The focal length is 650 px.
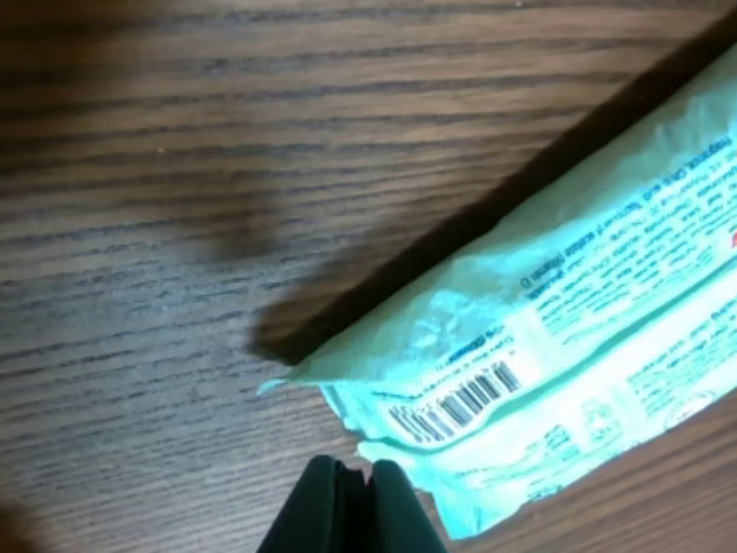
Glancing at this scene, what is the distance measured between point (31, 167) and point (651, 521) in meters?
0.222

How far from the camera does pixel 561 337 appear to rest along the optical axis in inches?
4.41

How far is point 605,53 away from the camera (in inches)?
4.34

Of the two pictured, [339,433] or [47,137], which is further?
[339,433]

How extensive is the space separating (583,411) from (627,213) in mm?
40

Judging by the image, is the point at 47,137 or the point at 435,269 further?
the point at 435,269

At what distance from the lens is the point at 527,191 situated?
12.2cm

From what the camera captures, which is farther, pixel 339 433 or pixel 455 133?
pixel 339 433

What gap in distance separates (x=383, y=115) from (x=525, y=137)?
0.028 meters

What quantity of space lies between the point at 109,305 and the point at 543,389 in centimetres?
7.6

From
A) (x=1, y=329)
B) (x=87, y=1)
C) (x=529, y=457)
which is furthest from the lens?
(x=529, y=457)

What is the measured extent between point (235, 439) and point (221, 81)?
7.4 cm

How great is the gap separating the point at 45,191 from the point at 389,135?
0.052 meters

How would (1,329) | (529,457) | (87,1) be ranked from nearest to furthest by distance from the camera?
1. (87,1)
2. (1,329)
3. (529,457)

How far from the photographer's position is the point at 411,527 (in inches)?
2.81

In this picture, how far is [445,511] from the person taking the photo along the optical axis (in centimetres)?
13.5

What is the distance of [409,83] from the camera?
101mm

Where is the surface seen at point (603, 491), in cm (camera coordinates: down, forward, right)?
(6.6, 20.1, 7.2)

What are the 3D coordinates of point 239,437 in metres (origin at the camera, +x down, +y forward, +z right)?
(0.033, 0.132, -0.026)

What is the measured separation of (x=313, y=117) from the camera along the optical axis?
0.098m

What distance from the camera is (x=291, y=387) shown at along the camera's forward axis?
12.9 centimetres

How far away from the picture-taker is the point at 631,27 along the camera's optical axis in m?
0.109

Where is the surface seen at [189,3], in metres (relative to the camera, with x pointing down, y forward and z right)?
(-0.036, 0.083, -0.023)
